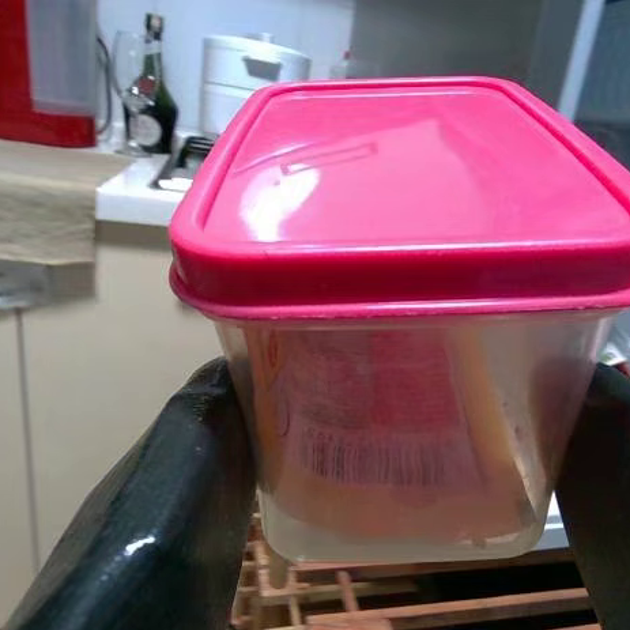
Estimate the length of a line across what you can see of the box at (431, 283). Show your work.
Real span ≈ 10.3 cm
Edge pixels: (425, 79), (440, 561)
Span in pixels = √((440 - 425)² + (561 - 79)²) = 482 px
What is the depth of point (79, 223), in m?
0.624
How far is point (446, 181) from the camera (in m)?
0.082
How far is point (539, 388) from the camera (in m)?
0.075
